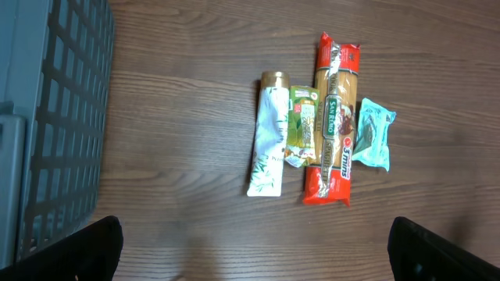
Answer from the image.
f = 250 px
If the photo is trimmed a little at a time from the top, which of the teal packet at (370, 153) or the green packet at (305, 94) gets cut off first? Answer in JSON.
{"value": "the green packet"}
If this photo were rotated a quarter turn clockwise, which part would the teal packet at (370, 153) end up in, top or bottom? Answer in JSON.
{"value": "bottom"}
